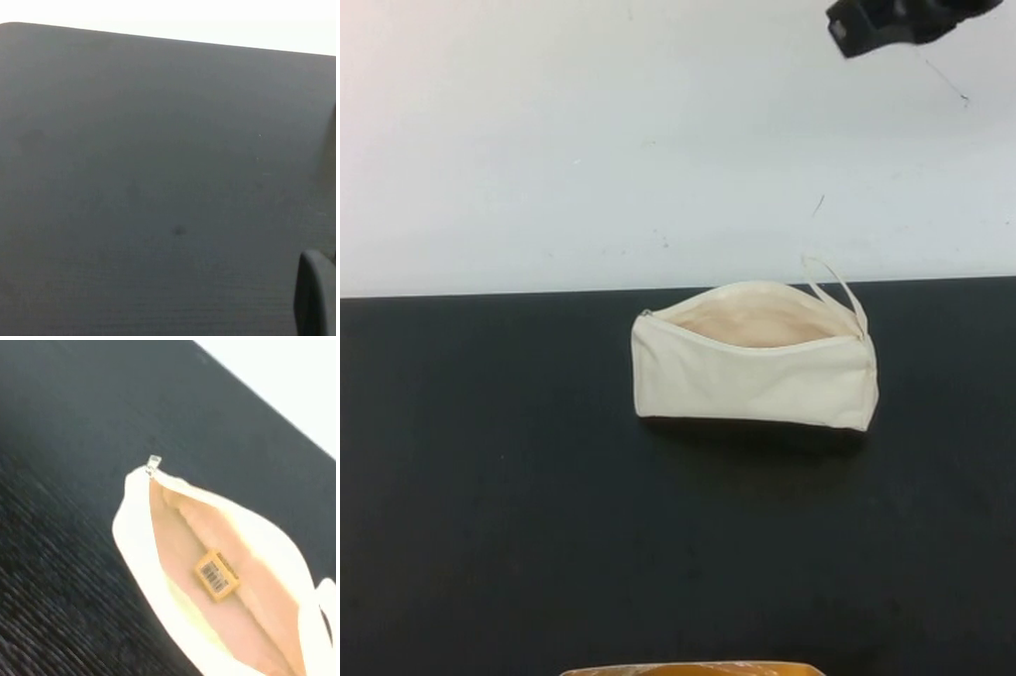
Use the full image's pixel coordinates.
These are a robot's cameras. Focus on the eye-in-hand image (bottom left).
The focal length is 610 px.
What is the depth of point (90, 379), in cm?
53.4
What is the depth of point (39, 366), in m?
0.535
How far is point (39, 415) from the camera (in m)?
0.517
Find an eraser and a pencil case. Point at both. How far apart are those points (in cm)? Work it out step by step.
Eraser: at (218, 575), depth: about 45.3 cm
Pencil case: at (132, 536), depth: about 47.5 cm
Gap across the image: about 7.0 cm
Depth gap = 47.5 - 45.3 = 2.2 cm
Straight-line distance = sqrt(gap across the image^2 + depth gap^2) = sqrt(7.0^2 + 2.2^2) = 7.3 cm
